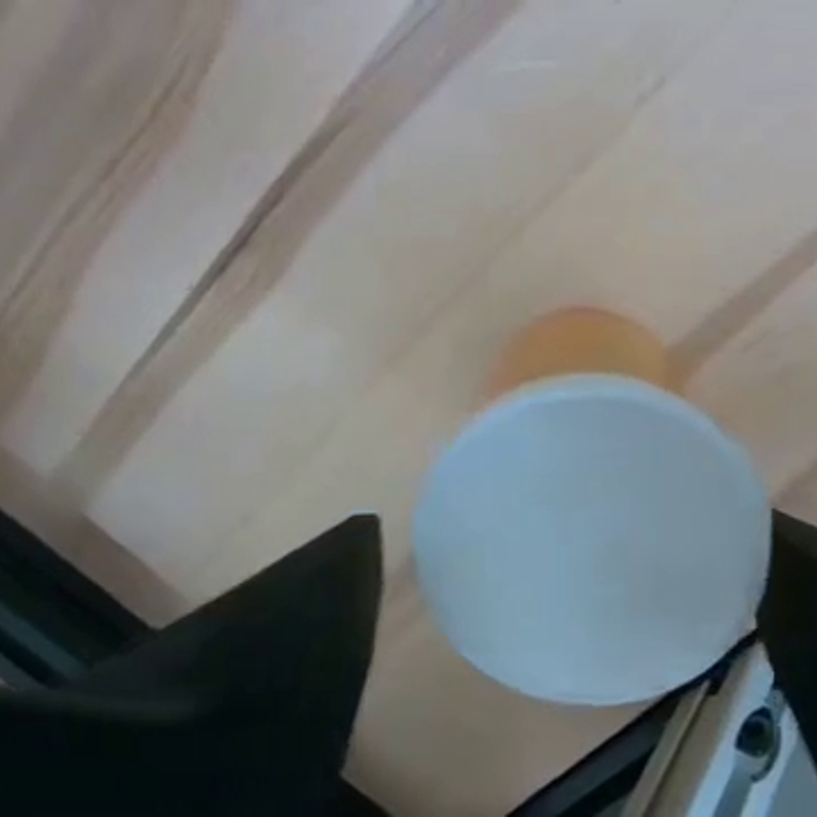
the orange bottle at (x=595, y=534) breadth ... 4.1 cm.
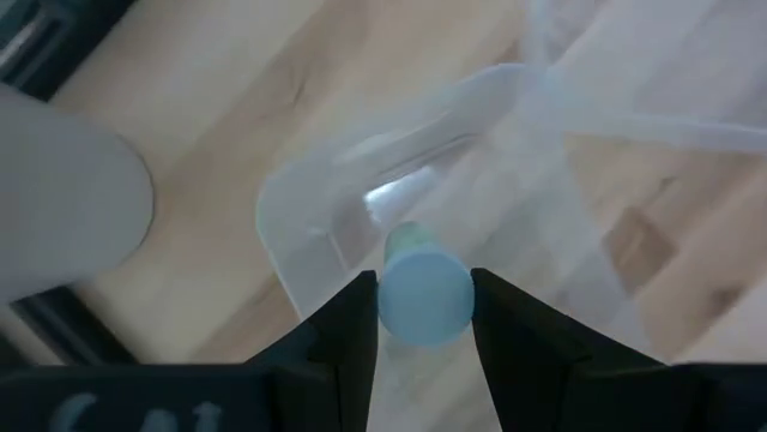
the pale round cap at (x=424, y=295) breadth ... 2.3 cm.
